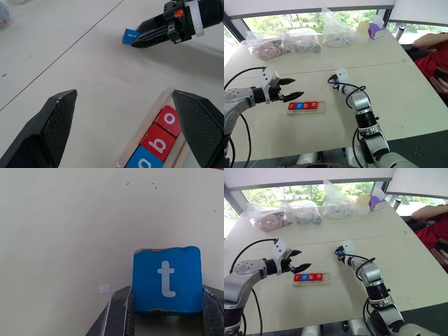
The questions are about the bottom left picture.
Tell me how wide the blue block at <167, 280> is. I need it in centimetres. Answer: about 3.2 centimetres
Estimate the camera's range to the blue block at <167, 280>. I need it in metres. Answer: about 0.098 metres
